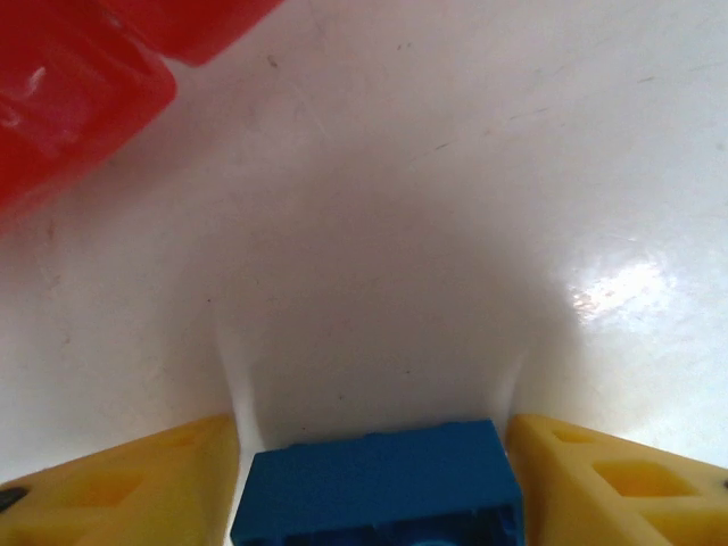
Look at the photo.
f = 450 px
Looking at this photo, what's the depth of the blue lego at x=375, y=489 (cm)? No need to be exact.
=> 7 cm
The surface at x=631, y=114 — depth (cm)? No need to be exact.
=> 7 cm
Any idea how far the blue lego at x=375, y=489 is from the surface at x=433, y=98 (cm)? No need to be exact.
=> 6 cm
